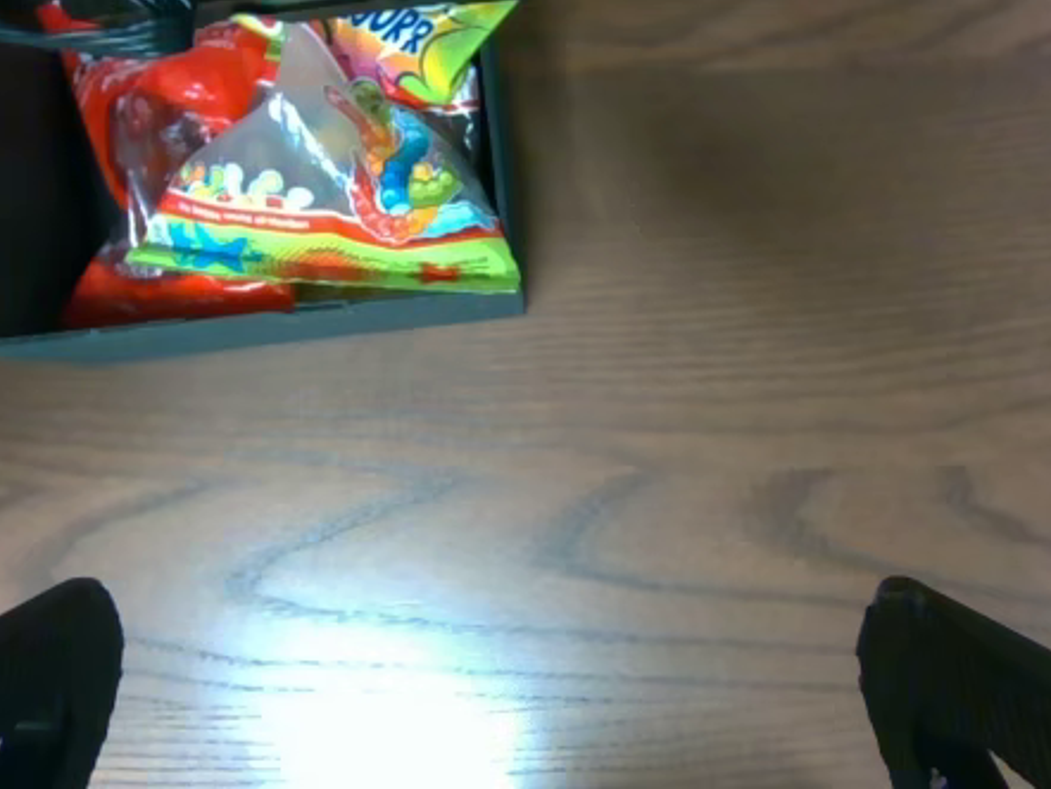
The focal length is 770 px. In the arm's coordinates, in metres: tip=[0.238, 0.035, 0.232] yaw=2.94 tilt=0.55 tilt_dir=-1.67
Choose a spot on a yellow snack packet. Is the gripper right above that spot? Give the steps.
Yellow snack packet: at (407, 43)
Going straight down, the gripper lands at: (519, 504)
Error right in the picture ≈ -0.040 m
Error up in the picture ≈ 0.169 m
Picture right, in the arm's axes = (cos(yaw), sin(yaw)) = (cos(2.94), sin(2.94)) = (-0.980, 0.200)
Picture up, in the arm's axes = (-sin(yaw), cos(yaw)) = (-0.200, -0.980)
Move = error right × picture right + error up × picture up = -0.040 × (-0.980, 0.200) + 0.169 × (-0.200, -0.980) = (0.005, -0.174) m
New position = tip + move = (0.238, 0.035) + (0.005, -0.174) = (0.243, -0.139) m
Length of the move = √(0.005² + (-0.174)²) = 0.174 m
Lined up (within 0.02 m)? 0.174 ≥ 0.02, so no
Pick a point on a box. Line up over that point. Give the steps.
Box: at (43, 203)
Going straight down, the gripper lands at: (519, 504)
Error right in the picture ≈ -0.198 m
Error up in the picture ≈ 0.123 m
Picture right, in the arm's axes = (cos(yaw), sin(yaw)) = (cos(2.94), sin(2.94)) = (-0.980, 0.200)
Picture up, in the arm's axes = (-sin(yaw), cos(yaw)) = (-0.200, -0.980)
Move = error right × picture right + error up × picture up = -0.198 × (-0.980, 0.200) + 0.123 × (-0.200, -0.980) = (0.169, -0.160) m
New position = tip + move = (0.238, 0.035) + (0.169, -0.160) = (0.407, -0.125) m
Length of the move = √(0.169² + (-0.160)²) = 0.233 m
Already lined up (within 0.02 m)? 0.233 ≥ 0.02, so no
